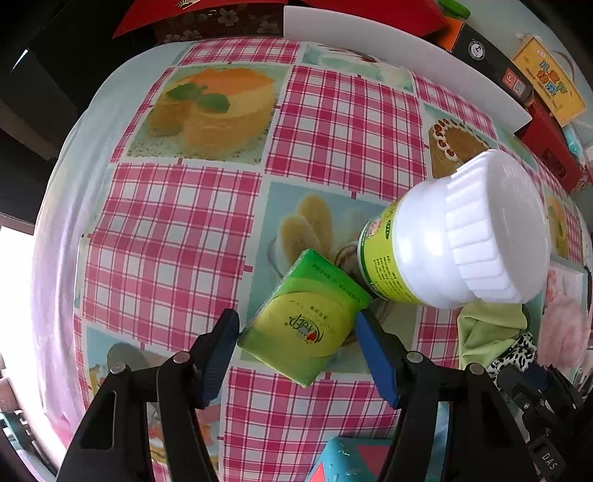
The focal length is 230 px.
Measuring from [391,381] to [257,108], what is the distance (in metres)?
0.19

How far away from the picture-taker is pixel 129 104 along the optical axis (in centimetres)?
14.2

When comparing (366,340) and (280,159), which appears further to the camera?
(280,159)

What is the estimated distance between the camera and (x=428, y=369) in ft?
0.22

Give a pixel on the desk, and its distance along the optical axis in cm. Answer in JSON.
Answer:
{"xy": [178, 230], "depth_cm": 13.3}

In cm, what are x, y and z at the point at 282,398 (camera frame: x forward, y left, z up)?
(12.6, 0.8, -9.3)

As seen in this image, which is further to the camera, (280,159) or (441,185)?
(280,159)

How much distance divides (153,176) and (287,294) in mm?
127

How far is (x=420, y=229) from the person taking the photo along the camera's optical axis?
7.3 cm

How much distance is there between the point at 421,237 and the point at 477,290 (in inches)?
1.09

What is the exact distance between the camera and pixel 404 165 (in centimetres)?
15.3

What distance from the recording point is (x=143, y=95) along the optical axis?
144 mm

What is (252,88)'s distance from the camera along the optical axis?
150 millimetres

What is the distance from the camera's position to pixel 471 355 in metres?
0.12

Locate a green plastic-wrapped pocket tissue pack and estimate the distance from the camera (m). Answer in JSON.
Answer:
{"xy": [300, 326], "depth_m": 0.110}

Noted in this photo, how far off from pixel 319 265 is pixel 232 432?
0.13 metres

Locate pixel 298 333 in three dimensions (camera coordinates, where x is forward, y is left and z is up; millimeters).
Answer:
(110, -2, -39)

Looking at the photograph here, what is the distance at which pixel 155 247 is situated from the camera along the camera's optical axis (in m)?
0.13

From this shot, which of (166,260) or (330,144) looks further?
(330,144)
